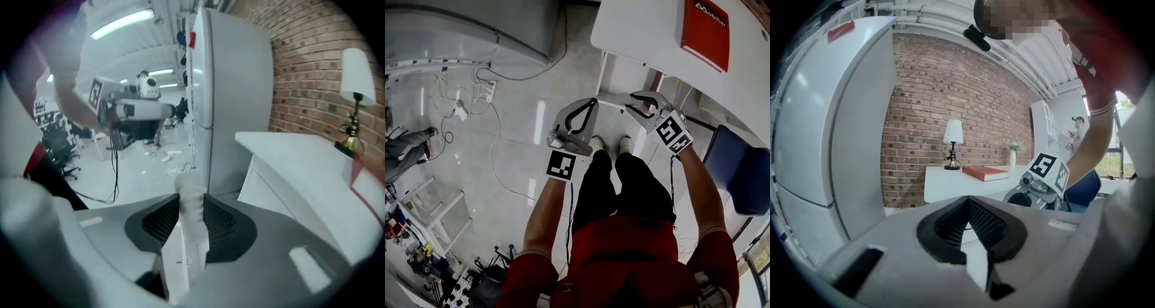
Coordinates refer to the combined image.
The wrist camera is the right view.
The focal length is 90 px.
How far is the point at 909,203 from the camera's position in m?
0.68

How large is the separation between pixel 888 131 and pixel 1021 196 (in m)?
0.93

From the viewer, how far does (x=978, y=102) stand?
3.197 ft

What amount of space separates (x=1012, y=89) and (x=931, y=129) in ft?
4.98

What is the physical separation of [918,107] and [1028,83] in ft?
7.62

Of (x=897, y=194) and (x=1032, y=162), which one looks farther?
(x=897, y=194)

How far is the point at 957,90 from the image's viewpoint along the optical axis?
2.843 ft

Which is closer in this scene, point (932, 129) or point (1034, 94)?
point (932, 129)

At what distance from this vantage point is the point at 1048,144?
4.683 ft

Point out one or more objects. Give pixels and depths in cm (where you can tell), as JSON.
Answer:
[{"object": "tall white fridge", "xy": [829, 120]}, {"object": "lamp", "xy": [953, 135], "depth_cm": 64.7}]

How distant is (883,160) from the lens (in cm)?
60.3

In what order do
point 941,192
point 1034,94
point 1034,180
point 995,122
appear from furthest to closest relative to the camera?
1. point 1034,94
2. point 995,122
3. point 941,192
4. point 1034,180

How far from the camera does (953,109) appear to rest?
852 millimetres

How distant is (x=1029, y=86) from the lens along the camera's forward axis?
1.57m

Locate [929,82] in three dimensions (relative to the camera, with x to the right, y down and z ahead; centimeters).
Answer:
(-34.4, -70.5, 74.3)

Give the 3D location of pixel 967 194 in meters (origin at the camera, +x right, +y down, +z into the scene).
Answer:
(0.010, 0.121, 0.255)

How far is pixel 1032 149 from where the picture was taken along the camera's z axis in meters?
1.47

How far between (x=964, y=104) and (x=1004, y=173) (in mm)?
802
